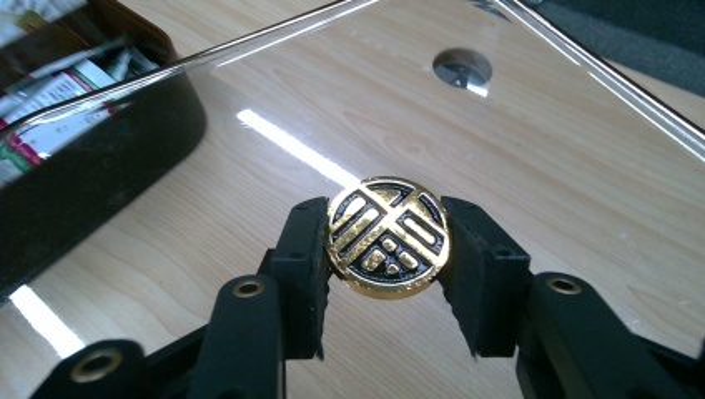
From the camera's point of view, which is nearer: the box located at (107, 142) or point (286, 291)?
Point (286, 291) is in front.
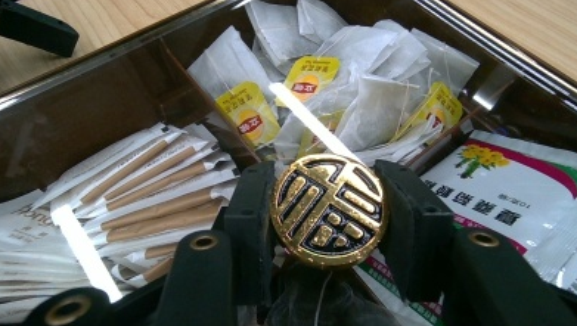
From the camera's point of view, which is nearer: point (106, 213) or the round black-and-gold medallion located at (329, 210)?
The round black-and-gold medallion located at (329, 210) is in front.
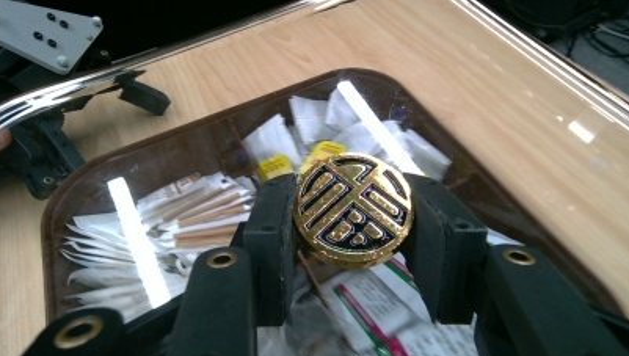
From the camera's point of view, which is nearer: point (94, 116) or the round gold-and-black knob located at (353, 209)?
The round gold-and-black knob located at (353, 209) is in front.
